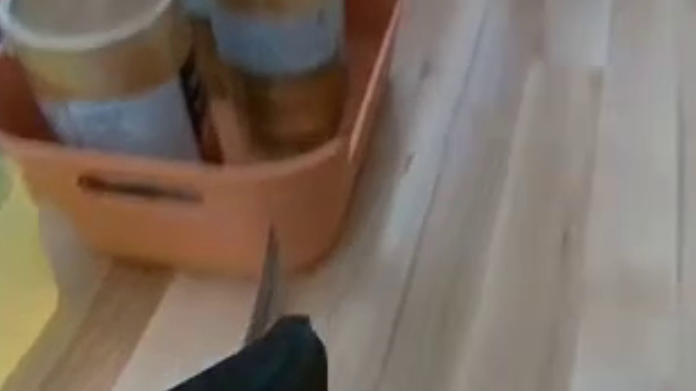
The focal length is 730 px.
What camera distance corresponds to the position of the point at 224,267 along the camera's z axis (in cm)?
32.6

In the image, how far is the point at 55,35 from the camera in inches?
10.71

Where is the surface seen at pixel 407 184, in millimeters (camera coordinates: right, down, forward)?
(31, -6, 369)

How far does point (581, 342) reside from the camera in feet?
0.982

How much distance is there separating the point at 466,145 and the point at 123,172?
0.178m

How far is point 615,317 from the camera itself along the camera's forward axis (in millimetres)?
307

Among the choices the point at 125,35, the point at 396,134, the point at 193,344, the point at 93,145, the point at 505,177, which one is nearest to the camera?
the point at 125,35

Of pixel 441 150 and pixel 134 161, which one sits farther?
pixel 441 150

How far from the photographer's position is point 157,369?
0.307 m

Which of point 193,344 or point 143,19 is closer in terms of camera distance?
point 143,19

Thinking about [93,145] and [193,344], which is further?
[193,344]

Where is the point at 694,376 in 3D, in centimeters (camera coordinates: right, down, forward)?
(14.5, 7.6, 28.3)

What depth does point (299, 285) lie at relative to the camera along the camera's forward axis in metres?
0.331

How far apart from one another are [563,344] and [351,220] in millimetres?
117

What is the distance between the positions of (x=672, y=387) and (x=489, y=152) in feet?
0.506

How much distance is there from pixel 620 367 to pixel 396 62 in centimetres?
22.7

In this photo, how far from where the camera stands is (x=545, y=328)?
0.306 meters

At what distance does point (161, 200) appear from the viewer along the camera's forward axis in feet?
0.965

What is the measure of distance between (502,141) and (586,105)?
0.197ft

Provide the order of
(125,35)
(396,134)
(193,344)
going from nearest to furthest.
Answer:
(125,35) < (193,344) < (396,134)

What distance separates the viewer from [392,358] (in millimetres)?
302

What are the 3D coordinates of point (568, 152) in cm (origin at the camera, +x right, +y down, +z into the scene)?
(11.8, -2.3, 37.9)

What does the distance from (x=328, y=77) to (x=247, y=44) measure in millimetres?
41
